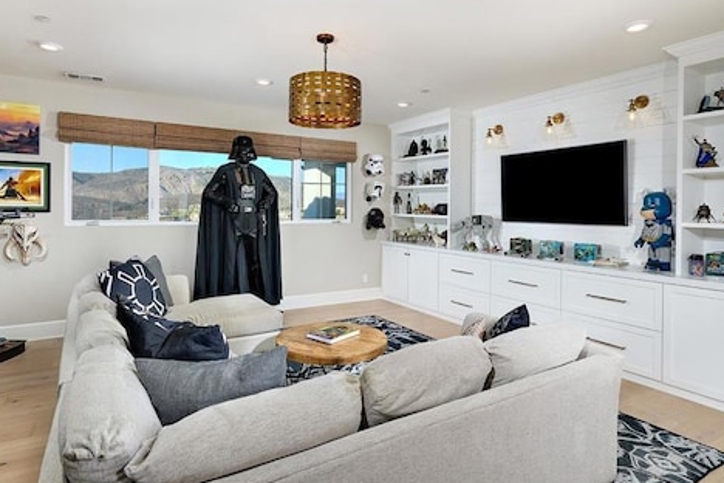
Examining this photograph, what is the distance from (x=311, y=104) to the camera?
2552 millimetres

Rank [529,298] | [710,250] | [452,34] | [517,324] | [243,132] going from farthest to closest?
[243,132] → [529,298] → [710,250] → [452,34] → [517,324]

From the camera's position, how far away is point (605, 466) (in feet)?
6.81

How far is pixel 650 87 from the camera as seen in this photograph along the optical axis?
149 inches

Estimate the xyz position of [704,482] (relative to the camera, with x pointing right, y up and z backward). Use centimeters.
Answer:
(161, -112, -229)

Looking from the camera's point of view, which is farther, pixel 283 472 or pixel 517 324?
pixel 517 324

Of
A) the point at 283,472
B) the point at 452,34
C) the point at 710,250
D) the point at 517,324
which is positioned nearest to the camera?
the point at 283,472

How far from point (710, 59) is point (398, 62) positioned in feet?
6.95

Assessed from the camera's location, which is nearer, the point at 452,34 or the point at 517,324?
the point at 517,324

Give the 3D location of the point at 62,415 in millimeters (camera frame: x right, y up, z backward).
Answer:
(-764, -440, -1175)

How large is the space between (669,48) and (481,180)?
2.40 metres

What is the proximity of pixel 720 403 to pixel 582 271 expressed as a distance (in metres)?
1.21

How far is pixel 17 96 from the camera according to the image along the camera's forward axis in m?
4.00

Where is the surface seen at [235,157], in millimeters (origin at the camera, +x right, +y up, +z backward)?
(-1309, 881, -4654)

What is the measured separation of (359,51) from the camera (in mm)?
3264

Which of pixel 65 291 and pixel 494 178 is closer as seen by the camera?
pixel 65 291

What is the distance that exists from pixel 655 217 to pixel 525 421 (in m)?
2.73

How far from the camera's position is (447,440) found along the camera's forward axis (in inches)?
58.9

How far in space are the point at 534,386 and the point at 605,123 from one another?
10.8ft

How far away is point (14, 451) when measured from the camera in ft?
8.00

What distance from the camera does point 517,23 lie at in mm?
2784

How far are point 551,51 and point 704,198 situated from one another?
1608 mm

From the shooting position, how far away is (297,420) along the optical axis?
4.30ft
